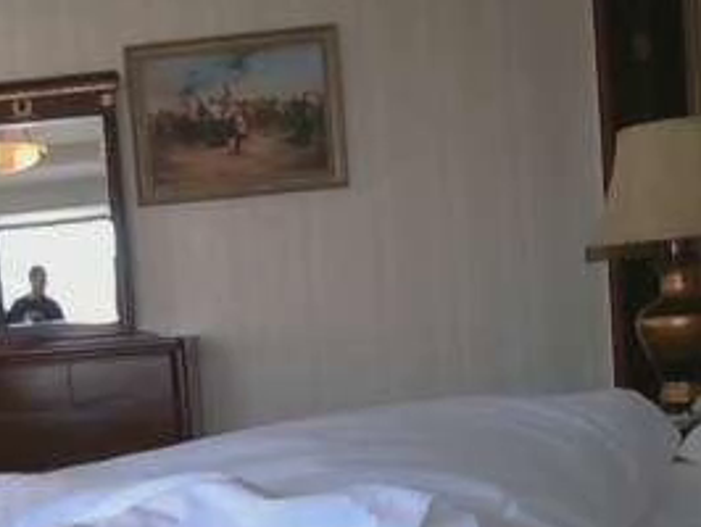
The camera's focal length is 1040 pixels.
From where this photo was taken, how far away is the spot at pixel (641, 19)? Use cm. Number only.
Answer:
382
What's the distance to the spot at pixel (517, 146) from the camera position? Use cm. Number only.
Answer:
402
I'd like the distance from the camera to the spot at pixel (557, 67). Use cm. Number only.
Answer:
404
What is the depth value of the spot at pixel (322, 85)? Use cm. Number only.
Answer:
397
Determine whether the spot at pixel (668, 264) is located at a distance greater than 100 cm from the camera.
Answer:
Yes
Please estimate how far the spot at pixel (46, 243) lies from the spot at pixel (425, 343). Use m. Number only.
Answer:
1.48
